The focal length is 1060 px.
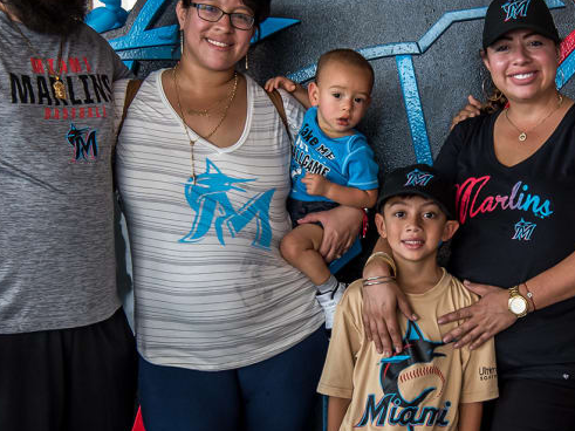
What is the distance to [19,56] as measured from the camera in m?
2.35

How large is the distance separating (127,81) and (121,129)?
13 cm

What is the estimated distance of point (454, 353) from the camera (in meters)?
2.25

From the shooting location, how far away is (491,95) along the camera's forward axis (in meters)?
3.16

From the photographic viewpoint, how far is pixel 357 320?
230 centimetres

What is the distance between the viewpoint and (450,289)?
2.28 meters

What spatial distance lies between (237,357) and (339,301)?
10.1 inches

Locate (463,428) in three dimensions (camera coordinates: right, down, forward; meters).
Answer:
(0.38, 0.46, 2.26)

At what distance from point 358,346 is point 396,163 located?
113 cm

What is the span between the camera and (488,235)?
230 centimetres

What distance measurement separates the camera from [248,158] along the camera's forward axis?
7.96 feet

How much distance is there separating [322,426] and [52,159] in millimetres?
1404

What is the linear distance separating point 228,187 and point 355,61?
484mm

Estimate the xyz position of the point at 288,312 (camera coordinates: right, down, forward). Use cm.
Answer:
(1, 22, 244)

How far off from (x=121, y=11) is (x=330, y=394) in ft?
6.28

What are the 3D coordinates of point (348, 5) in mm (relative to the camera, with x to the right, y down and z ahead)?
(194, -637, 3302)

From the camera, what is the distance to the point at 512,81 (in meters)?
2.30

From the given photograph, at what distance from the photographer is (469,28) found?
10.7ft
